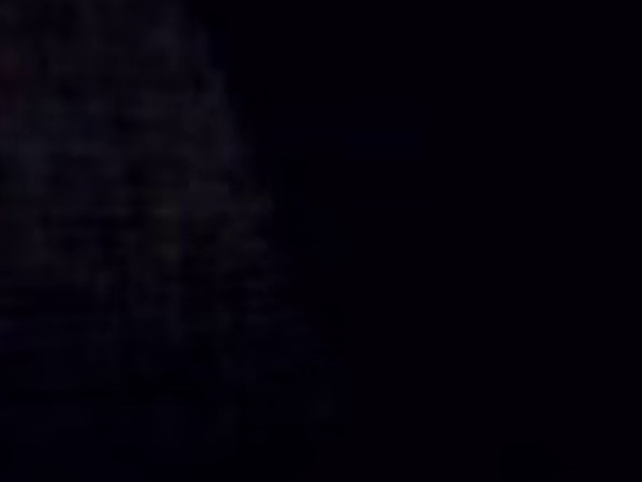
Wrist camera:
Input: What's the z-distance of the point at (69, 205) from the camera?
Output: The camera is 3.4 inches from the point at (69, 205).
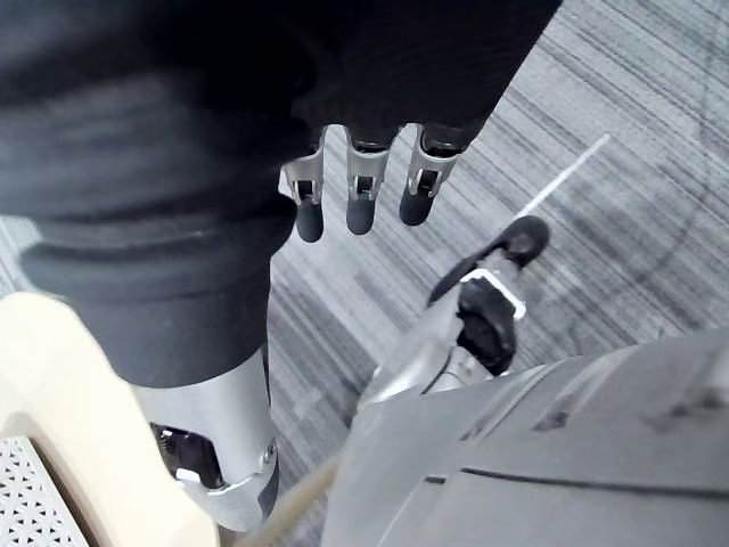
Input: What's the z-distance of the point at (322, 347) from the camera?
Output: The camera is 25.7 inches from the point at (322, 347).
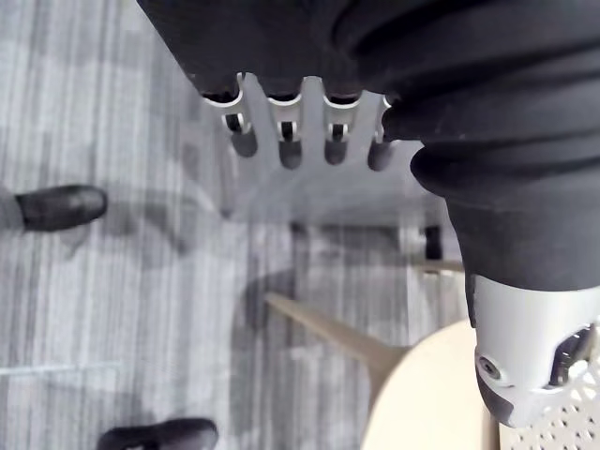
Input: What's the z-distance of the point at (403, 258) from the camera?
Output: The camera is 29.1 inches from the point at (403, 258).
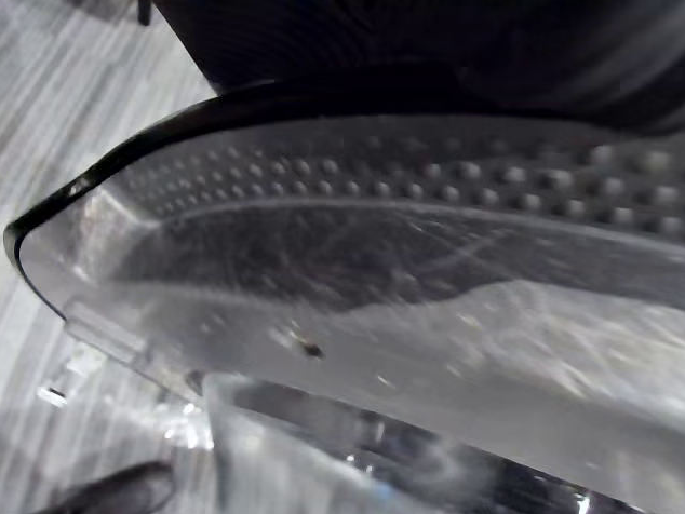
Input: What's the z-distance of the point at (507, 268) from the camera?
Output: The camera is 2.5 inches from the point at (507, 268).
